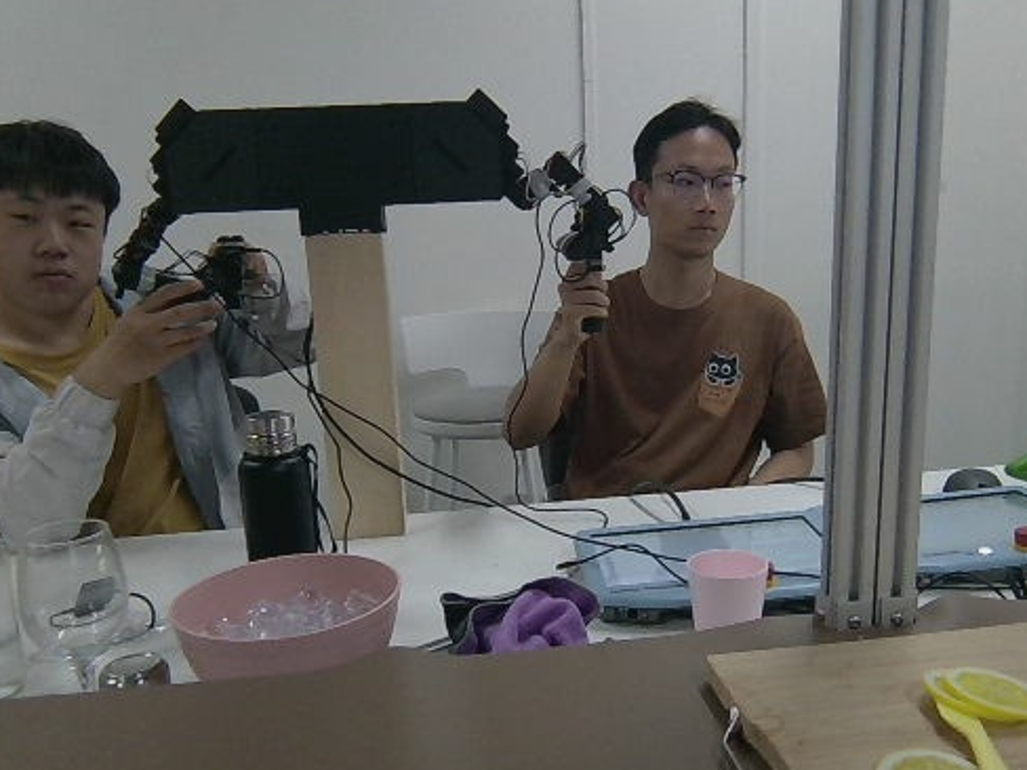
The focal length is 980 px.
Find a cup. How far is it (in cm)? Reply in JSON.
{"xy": [729, 579], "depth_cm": 88.8}
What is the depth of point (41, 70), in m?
2.271
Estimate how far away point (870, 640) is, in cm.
66.5
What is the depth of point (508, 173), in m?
1.217
